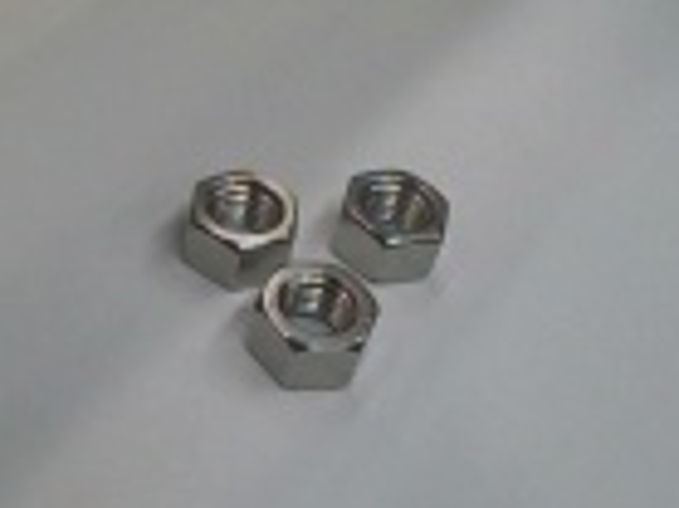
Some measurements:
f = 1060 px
Question: What's the distance to pixel 573,197 from the camera position? Roughly is fine.
Answer: 0.24 meters.

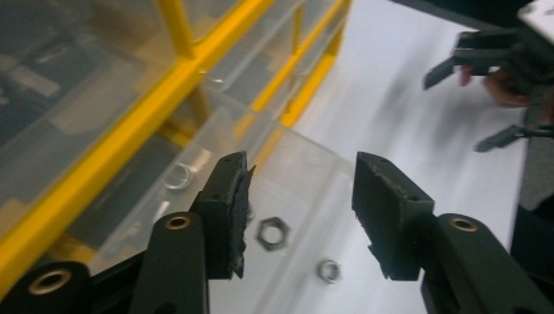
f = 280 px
Question: What's the distance to pixel 510,42 from the camera position? Roughly is fine.
Answer: 0.30 meters.

